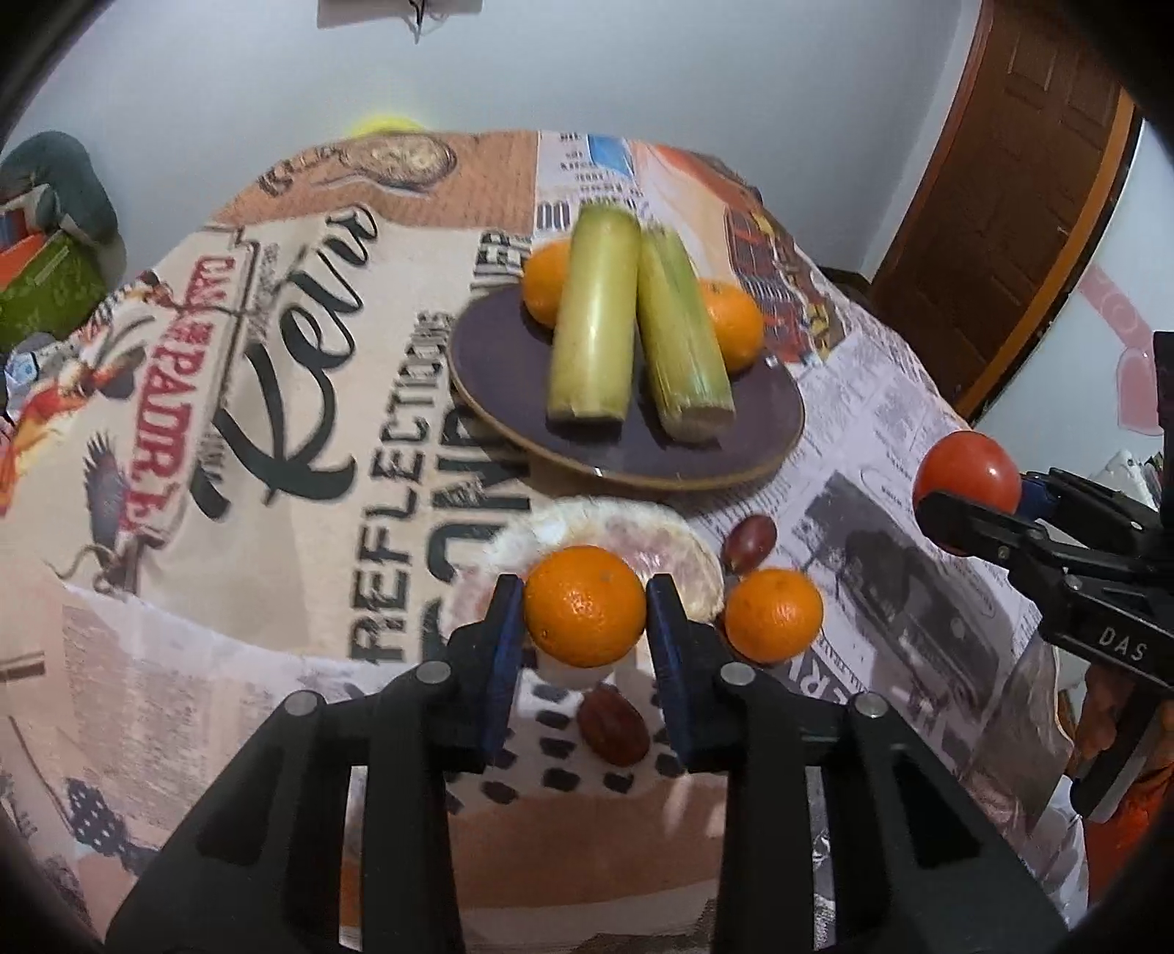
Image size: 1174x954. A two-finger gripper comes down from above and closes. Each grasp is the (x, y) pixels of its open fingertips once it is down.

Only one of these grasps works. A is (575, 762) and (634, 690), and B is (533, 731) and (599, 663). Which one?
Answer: A

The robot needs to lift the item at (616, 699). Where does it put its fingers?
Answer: [[567, 774], [650, 686]]

